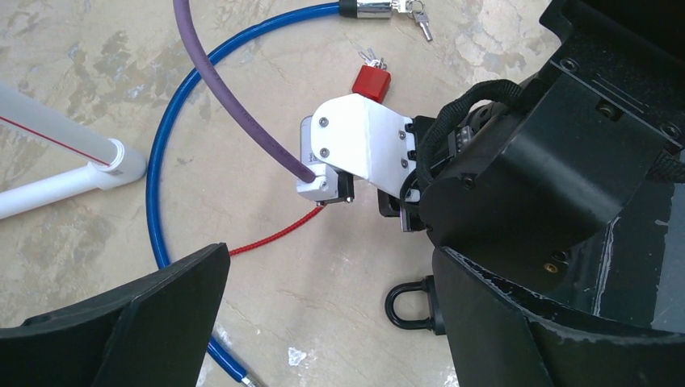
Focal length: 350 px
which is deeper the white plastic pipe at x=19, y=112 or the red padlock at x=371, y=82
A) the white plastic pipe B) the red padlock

B

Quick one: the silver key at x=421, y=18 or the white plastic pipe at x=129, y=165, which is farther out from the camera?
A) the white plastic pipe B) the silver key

B

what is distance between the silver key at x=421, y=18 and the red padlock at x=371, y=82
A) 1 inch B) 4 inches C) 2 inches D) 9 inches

B

